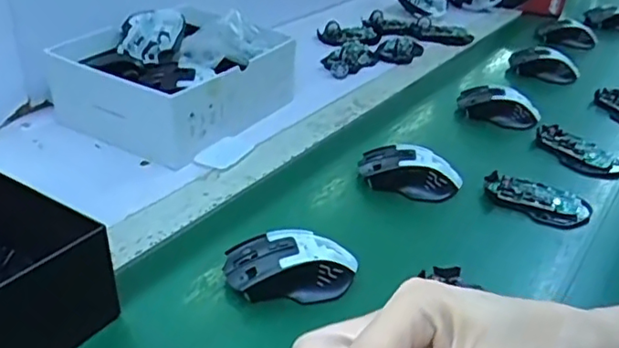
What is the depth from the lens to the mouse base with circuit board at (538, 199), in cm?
65.0
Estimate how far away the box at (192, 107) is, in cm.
75.0
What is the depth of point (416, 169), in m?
0.638
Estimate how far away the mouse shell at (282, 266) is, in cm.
52.0
